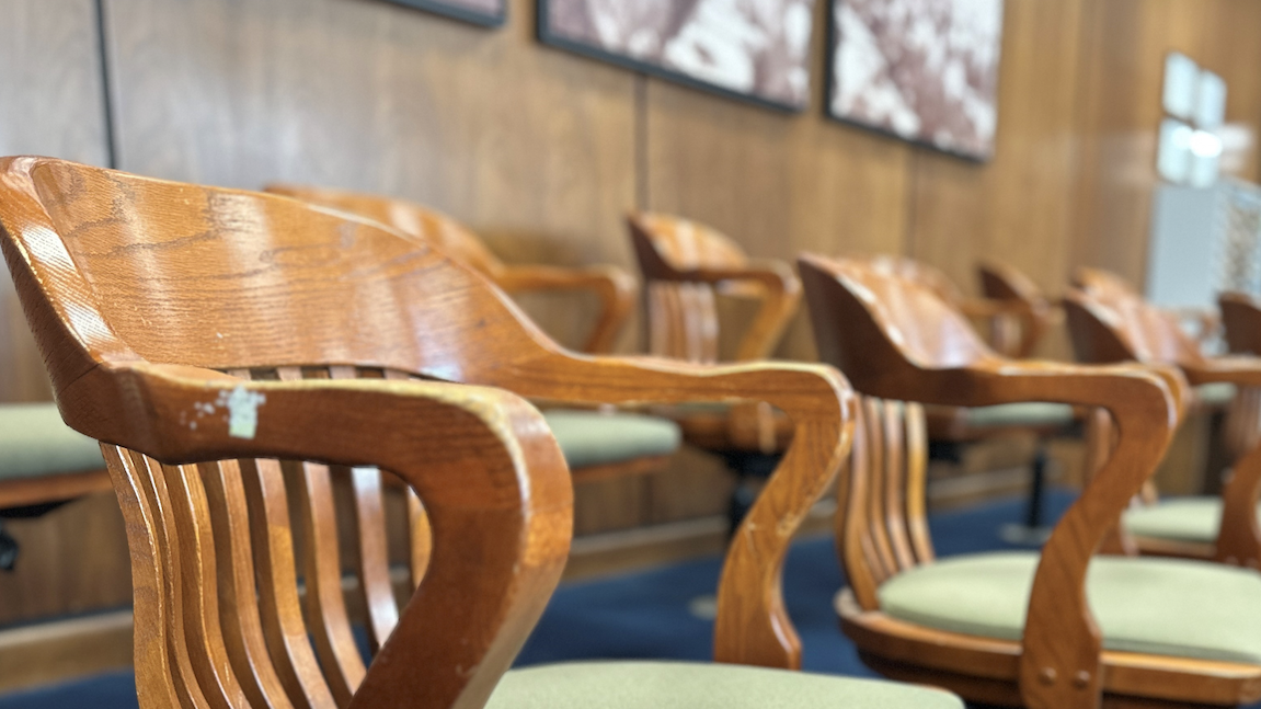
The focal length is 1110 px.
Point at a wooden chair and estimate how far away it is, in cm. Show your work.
Pixel: (616, 299)
Edge pixels: (271, 184), (672, 455)
Span in pixels = √((672 − 271)² + (455 − 184)²) = 484 px
True span ≈ 70.5 cm
Depth = focal length × true span ÷ span in pixels = 1110 × 70.5 ÷ 484 = 161.7 cm
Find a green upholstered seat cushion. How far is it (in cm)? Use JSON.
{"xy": [1113, 601], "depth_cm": 102.6}
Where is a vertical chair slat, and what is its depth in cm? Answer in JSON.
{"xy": [282, 594], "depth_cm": 74.4}
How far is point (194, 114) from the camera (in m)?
1.691
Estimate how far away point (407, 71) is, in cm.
197.3
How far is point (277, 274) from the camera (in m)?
0.743
